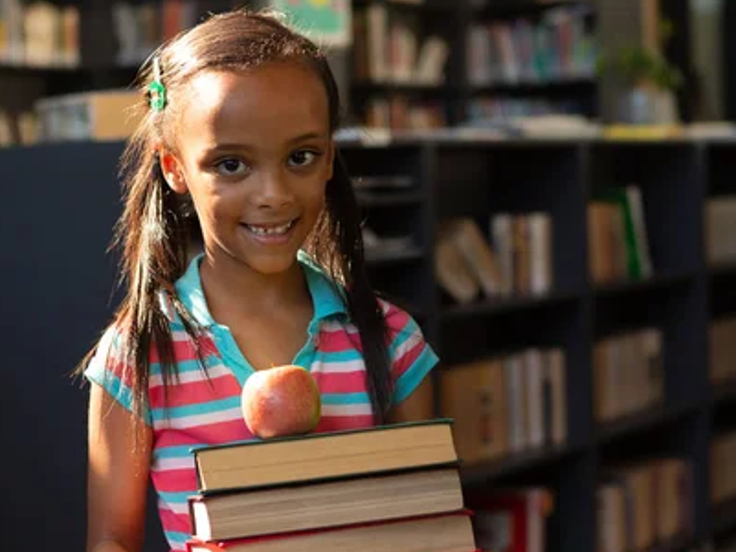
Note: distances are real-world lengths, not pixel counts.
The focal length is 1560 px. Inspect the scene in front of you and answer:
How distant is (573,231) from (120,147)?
175cm

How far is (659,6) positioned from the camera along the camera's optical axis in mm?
9310

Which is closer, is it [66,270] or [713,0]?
[66,270]

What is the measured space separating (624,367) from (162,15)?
9.80 feet

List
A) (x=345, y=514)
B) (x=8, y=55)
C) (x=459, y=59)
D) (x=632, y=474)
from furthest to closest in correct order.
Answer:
(x=459, y=59), (x=8, y=55), (x=632, y=474), (x=345, y=514)

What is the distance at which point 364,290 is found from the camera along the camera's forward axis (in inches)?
63.1

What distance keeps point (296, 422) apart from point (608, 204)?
352 cm

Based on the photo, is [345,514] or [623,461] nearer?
[345,514]

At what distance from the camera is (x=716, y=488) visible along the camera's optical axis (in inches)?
212

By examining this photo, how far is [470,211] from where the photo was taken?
4552mm

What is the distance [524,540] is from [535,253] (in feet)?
2.59

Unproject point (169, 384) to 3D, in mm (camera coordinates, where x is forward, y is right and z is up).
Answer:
(1496, -190, -104)

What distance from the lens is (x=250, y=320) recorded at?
1.54m

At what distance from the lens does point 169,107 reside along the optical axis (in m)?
1.49

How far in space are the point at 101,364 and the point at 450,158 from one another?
3.01 meters

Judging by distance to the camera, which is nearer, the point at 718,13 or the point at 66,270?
the point at 66,270

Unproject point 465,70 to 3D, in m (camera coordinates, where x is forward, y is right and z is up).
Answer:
(8.52, 0.53, 1.12)

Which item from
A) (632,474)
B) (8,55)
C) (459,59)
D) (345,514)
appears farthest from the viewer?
(459,59)

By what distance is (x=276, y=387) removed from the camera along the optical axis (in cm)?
132

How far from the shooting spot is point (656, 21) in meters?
9.27

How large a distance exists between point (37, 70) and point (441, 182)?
3.07 metres

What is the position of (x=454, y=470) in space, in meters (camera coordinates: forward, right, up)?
(1.31, 0.07, -0.16)

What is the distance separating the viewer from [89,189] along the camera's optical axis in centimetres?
307
